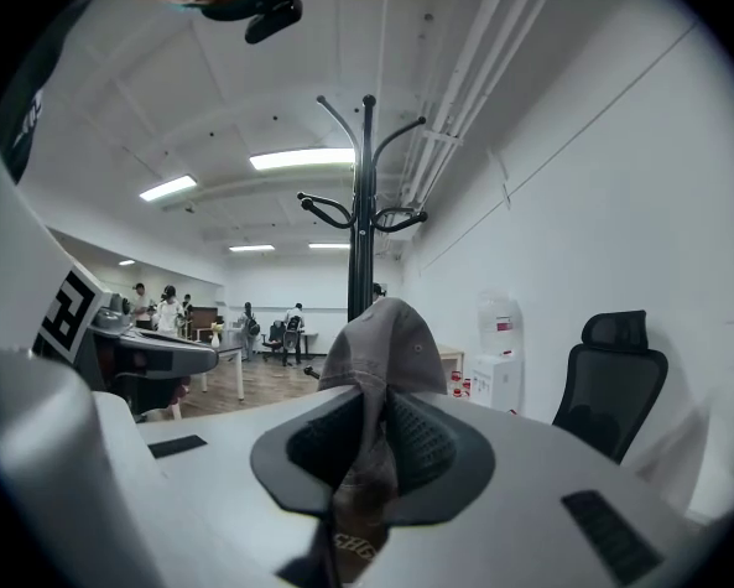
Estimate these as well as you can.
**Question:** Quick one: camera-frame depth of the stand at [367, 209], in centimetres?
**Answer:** 38.9cm

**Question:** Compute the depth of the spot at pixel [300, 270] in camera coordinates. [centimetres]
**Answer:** 562.7cm

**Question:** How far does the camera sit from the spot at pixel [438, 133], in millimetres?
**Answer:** 1353mm

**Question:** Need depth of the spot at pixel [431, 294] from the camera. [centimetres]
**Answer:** 334.4cm

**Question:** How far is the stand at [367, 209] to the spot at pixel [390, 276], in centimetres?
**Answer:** 544.4cm

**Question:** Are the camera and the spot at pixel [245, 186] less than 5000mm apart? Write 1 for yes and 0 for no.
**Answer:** 1

